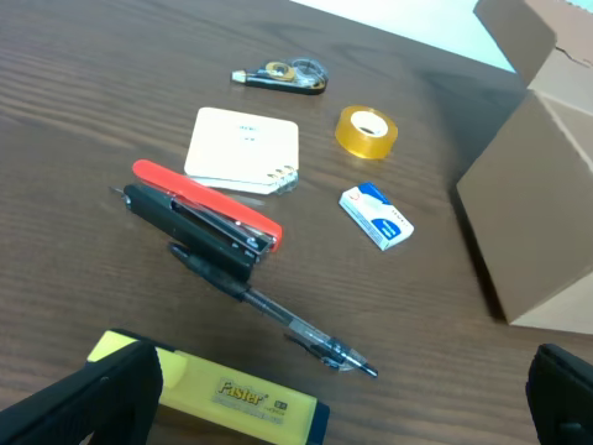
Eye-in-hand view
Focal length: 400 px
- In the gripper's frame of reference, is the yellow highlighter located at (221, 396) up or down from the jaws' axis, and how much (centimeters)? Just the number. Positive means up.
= -8.5
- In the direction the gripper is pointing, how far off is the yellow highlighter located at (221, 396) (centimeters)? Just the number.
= 6.3
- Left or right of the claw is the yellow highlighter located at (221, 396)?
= left
